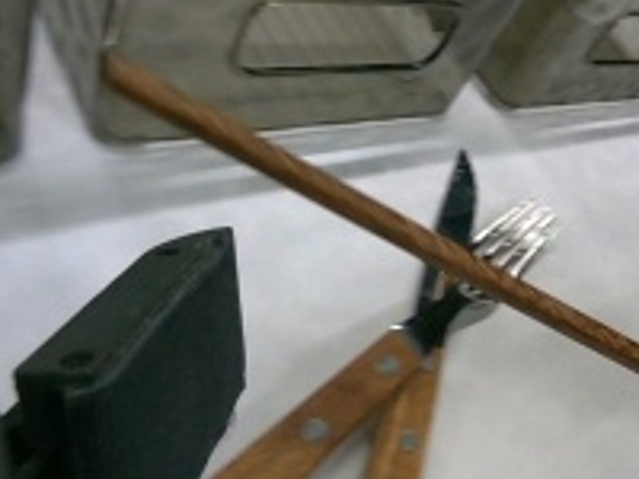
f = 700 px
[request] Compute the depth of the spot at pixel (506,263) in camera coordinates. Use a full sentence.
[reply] The camera is separated from the spot at pixel (506,263) by 10.2 inches.
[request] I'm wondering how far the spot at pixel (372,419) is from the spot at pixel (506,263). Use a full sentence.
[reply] The spot at pixel (506,263) and the spot at pixel (372,419) are 3.6 inches apart.
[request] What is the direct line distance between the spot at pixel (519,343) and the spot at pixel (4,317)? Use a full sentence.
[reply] distance from the spot at pixel (519,343) to the spot at pixel (4,317) is roughly 6.1 inches
